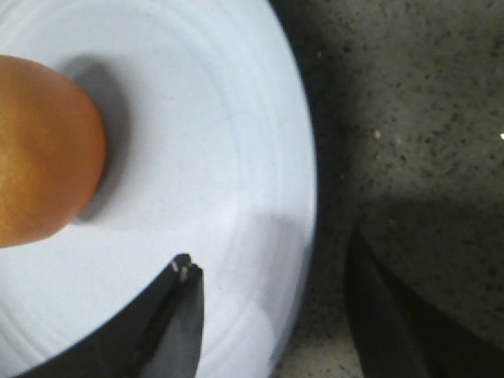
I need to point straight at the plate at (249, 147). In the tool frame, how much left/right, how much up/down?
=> 0.3 in to the left / 0.9 in up.
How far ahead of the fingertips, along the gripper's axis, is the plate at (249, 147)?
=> 2.0 in.
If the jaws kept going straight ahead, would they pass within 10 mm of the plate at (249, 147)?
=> No.
